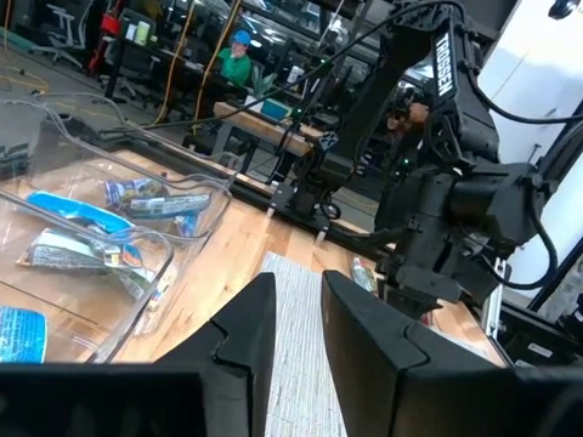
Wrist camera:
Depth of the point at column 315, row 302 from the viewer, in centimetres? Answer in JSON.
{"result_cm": 51.7}
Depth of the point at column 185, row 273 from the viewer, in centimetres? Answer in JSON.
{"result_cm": 44.5}
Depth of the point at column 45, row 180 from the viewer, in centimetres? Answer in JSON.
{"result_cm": 49.5}
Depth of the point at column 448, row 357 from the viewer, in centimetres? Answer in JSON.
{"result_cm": 6.2}
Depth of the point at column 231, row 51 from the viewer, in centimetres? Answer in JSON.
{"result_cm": 332.7}
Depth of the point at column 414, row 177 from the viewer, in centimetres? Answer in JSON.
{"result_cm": 48.8}
